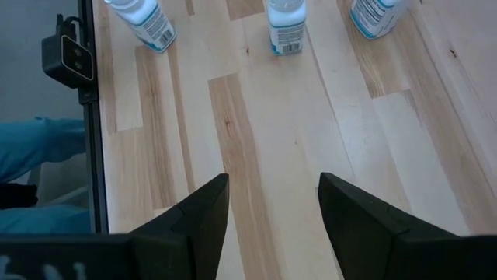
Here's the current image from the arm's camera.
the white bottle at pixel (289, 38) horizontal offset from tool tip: right by 2.9 centimetres
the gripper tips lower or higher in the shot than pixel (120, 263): higher
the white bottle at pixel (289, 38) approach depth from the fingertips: 19.5 centimetres
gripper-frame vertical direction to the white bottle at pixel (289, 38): up
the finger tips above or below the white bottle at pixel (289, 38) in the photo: below
